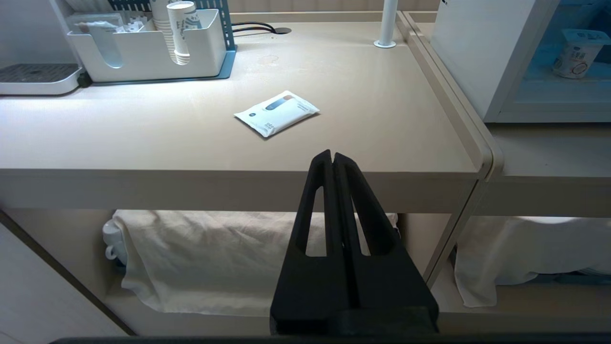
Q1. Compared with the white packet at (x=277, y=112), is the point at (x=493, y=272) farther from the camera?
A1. Yes.

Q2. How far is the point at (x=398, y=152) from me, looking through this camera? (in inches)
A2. 18.9

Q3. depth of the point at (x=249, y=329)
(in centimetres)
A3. 89.5

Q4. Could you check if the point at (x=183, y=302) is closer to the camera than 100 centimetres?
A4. Yes.

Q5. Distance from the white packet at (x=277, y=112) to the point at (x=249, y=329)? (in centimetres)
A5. 65.7

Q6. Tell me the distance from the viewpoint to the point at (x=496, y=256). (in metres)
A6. 0.763

